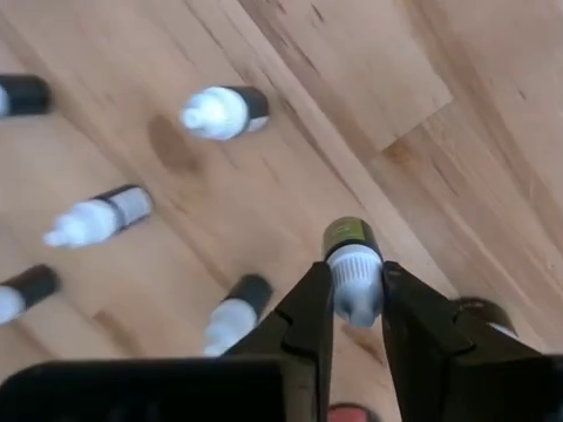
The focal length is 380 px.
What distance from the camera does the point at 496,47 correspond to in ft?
0.425

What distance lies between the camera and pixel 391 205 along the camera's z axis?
0.519 ft

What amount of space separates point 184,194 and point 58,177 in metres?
0.069

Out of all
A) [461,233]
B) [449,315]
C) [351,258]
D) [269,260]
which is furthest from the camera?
[269,260]

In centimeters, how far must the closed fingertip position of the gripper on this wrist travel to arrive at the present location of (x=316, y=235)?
6.6

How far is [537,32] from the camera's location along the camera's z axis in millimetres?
124

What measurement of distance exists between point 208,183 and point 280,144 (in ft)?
0.131

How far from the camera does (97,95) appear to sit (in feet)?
0.598

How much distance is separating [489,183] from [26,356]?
11.22 inches

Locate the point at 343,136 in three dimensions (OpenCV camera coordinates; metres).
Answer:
(0.026, -0.031, 0.156)

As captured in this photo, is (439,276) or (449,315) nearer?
(449,315)

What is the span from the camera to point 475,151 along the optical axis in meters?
0.142

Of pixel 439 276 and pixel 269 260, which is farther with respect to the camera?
pixel 269 260

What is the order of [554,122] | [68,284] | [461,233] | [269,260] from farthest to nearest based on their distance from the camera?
[68,284]
[269,260]
[461,233]
[554,122]

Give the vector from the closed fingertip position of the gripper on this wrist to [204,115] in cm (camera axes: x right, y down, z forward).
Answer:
(-4.6, -4.9, 1.6)

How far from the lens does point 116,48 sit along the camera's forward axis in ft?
0.566

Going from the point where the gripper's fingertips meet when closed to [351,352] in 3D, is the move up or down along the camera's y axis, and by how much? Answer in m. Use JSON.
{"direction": "down", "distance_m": 0.051}

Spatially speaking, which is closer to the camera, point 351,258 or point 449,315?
point 449,315

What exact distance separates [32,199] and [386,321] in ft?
0.657

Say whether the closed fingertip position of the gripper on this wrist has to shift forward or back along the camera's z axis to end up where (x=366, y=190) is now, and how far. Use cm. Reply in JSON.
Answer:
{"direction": "forward", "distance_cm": 5.2}

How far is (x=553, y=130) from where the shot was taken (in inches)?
5.19

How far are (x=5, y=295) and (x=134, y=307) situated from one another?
58 mm

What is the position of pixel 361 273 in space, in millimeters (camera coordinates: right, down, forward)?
(22, 17, 100)

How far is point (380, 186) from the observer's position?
0.157m

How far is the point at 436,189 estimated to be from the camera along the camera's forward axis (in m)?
0.151

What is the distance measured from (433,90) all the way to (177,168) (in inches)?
4.59

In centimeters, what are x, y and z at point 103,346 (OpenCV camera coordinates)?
(-10.3, 7.9, 23.3)
